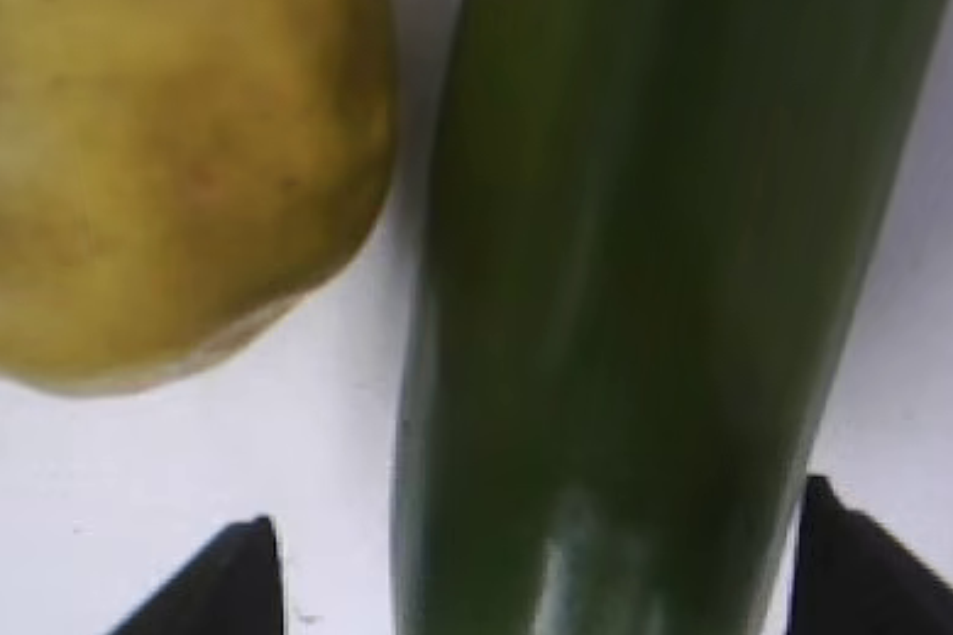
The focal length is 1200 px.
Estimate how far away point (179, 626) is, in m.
0.091
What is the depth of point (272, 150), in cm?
10.3
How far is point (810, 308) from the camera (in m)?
0.120
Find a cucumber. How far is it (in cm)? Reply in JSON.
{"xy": [702, 3], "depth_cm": 10.7}
